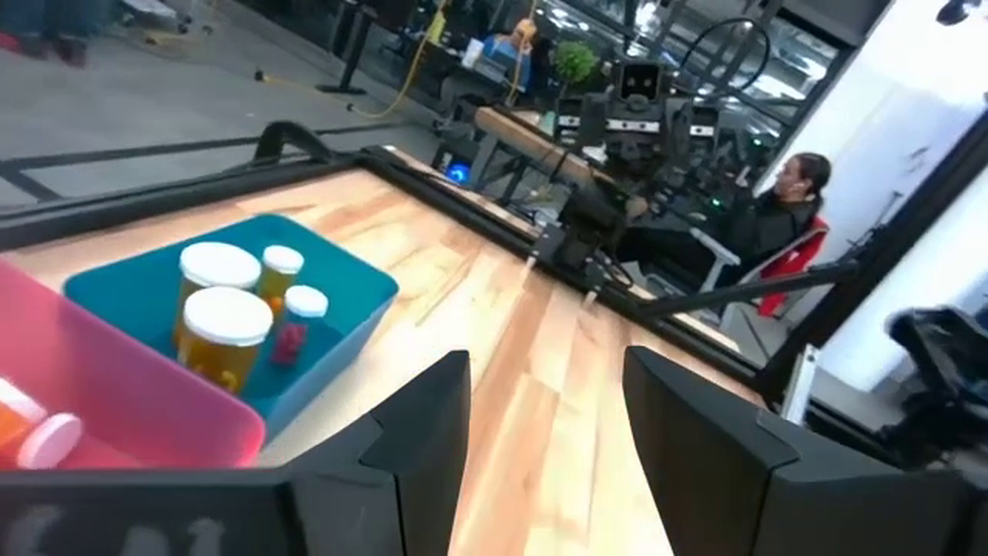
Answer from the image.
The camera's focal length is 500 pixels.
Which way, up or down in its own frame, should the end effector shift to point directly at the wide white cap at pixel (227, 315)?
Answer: down
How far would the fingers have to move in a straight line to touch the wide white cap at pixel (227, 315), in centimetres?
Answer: 24.7 cm
